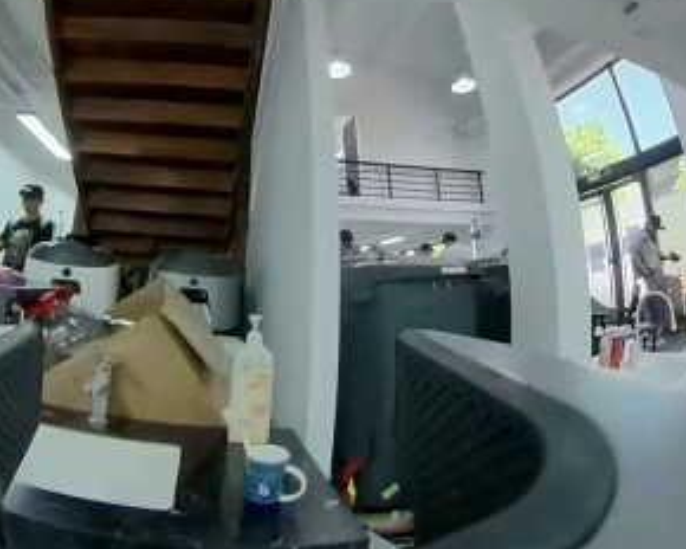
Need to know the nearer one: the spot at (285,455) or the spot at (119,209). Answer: spot at (285,455)
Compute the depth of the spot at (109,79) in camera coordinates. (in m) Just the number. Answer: 1.52
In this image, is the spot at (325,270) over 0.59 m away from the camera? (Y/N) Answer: Y
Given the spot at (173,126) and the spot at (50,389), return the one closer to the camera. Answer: spot at (50,389)
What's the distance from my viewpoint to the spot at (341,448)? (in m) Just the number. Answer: 1.43
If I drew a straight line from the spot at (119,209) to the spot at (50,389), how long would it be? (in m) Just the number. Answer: 2.05
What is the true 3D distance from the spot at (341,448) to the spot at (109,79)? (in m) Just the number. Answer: 2.18
